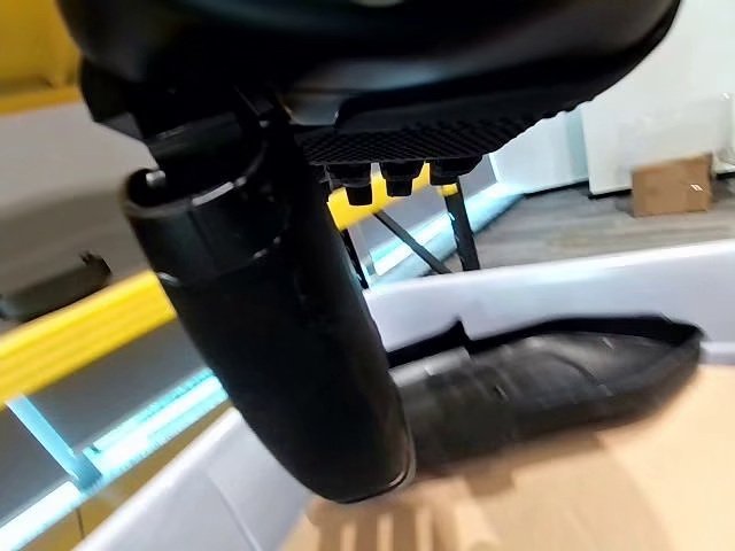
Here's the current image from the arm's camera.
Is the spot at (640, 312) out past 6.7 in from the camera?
yes
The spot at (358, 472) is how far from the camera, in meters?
That's 0.084 m.
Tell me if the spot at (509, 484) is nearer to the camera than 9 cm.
no
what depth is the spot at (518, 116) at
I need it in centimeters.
It's 6.0 cm away.
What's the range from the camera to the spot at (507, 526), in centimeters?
Around 19.3 cm.
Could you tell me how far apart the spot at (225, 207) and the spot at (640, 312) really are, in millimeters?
Approximately 296 mm.
